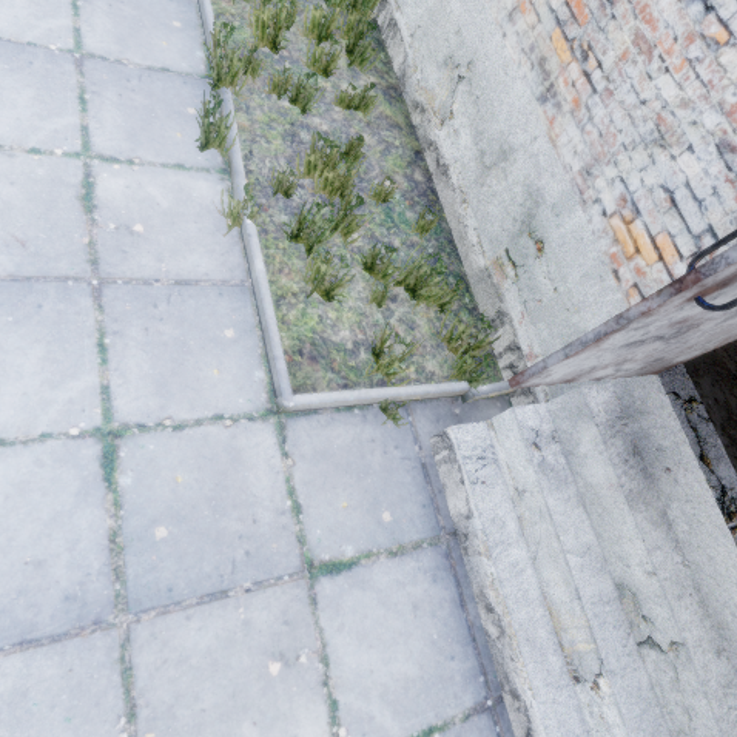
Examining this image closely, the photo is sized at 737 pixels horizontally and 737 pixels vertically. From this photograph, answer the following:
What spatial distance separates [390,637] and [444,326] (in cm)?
238

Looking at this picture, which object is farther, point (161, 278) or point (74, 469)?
point (161, 278)

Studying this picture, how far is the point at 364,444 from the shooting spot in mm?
3385

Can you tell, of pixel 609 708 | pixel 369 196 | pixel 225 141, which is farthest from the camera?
pixel 369 196

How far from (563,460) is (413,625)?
56.2 inches

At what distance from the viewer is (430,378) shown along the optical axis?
3873mm

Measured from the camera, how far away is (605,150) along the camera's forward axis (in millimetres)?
3303

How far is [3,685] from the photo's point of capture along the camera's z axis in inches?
82.9

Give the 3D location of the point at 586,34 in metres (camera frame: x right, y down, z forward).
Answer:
(1.42, -2.19, 3.39)

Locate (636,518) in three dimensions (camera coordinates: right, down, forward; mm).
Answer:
(1552, 881, 2914)

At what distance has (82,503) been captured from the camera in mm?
2531

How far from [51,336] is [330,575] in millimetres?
2167

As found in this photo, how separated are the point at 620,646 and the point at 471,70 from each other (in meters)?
4.46

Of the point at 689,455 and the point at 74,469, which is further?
the point at 689,455

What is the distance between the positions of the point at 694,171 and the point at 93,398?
142 inches

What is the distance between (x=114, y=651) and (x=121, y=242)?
8.00ft

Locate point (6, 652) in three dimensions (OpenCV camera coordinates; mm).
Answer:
(-1667, 1311, 2157)

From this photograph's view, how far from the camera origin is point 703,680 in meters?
2.64

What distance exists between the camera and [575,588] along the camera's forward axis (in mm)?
2916

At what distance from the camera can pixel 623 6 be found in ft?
10.4

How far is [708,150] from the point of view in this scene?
2776 millimetres

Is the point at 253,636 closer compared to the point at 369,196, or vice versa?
the point at 253,636

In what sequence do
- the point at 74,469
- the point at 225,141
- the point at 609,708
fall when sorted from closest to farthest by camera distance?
the point at 74,469, the point at 609,708, the point at 225,141
